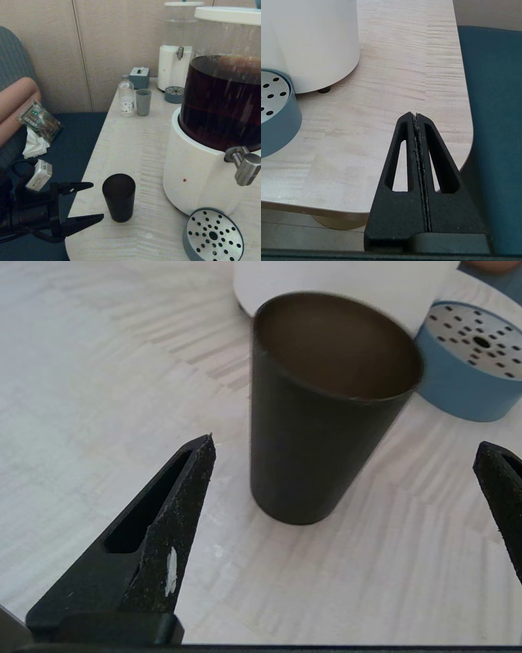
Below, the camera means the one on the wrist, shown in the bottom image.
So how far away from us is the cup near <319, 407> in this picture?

0.152m.

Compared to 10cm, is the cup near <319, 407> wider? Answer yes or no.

No.

